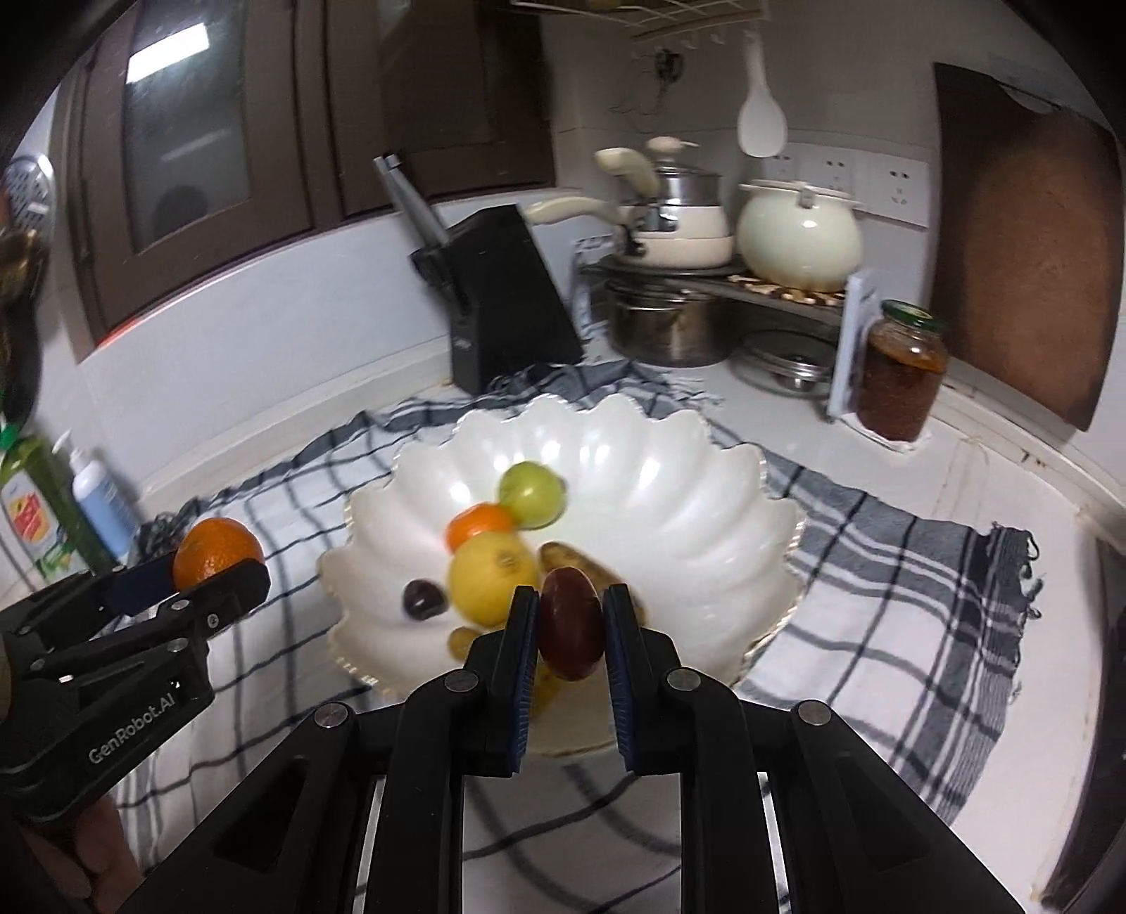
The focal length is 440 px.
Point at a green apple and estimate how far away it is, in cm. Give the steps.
Position in the image: (533, 493)
Opposite edges: (511, 466), (553, 521)
Size in the image = √((553 - 511)² + (521 - 466)²) = 69 px
Physical size ≈ 5.0 cm
Distance = focal length · physical size / size in the image = 440 · 5.0 / 69 = 31.9 cm
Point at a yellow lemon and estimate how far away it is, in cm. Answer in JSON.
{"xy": [493, 577], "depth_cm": 21.9}
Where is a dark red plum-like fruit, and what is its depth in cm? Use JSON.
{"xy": [572, 624], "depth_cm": 10.9}
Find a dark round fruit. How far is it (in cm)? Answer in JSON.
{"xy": [424, 598], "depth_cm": 25.2}
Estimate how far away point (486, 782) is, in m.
0.183
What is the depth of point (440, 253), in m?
0.406
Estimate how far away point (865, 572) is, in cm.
25.8
